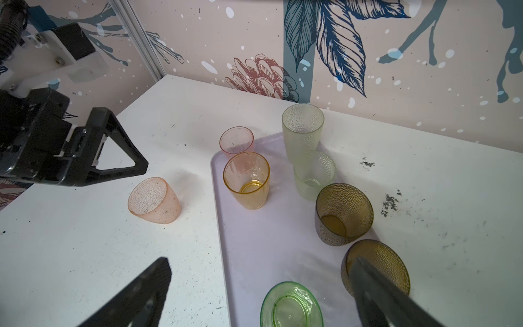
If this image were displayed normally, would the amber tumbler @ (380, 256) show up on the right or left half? Right
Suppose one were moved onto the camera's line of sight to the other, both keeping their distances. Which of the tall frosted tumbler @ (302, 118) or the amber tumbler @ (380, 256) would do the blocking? The amber tumbler
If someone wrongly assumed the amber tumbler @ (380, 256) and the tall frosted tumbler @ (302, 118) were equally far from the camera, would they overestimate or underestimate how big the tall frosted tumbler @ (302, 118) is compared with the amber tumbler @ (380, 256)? Underestimate
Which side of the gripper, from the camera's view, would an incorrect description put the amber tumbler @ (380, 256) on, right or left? Left
